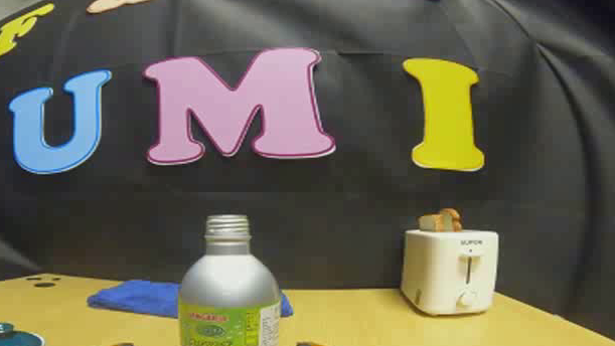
| point (207,81) range from camera (metres) | 0.59 |
| point (411,316) depth (metres) | 0.46 |
| camera-to-point (312,119) distance (metres) | 0.61 |
| point (108,168) / point (207,81) distance (metres) | 0.29 |
| sensor-to-point (185,157) distance (metres) | 0.59 |
| distance between point (411,316) and point (62,69) (metres) | 0.92 |
| point-to-point distance point (250,37)–point (312,119) (metres) | 0.23 |
